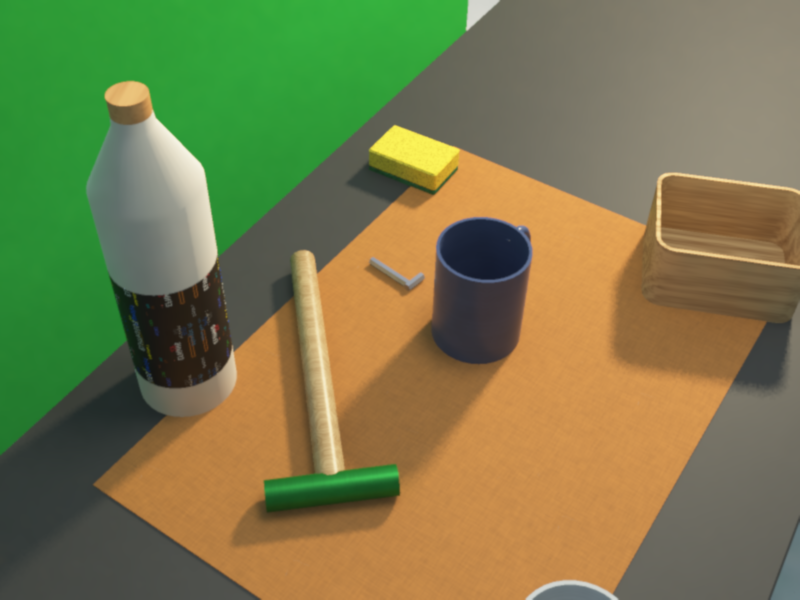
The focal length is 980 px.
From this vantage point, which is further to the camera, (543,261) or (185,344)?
(543,261)

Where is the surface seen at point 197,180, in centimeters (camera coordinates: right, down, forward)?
(-15.1, -8.9, 73.1)

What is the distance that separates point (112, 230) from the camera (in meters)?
0.722

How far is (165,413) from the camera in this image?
87.5 centimetres

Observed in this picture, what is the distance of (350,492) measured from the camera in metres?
0.798

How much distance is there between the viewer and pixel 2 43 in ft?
3.015

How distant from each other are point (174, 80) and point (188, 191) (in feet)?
1.585

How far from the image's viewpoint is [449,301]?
0.880 m

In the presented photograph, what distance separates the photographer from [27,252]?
3.463 feet

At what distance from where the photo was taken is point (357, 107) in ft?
5.169

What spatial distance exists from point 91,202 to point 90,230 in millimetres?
431

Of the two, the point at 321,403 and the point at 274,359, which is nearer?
the point at 321,403

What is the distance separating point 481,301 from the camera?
0.863m

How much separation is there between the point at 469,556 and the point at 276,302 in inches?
13.13

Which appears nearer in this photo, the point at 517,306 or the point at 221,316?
the point at 221,316

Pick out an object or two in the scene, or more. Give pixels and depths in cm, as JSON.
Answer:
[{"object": "bin", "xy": [727, 232], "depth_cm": 104.7}, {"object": "hex key", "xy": [396, 275], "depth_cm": 99.4}]

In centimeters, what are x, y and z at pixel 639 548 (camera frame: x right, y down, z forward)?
(19.4, 20.1, 79.1)

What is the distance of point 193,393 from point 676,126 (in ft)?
2.257
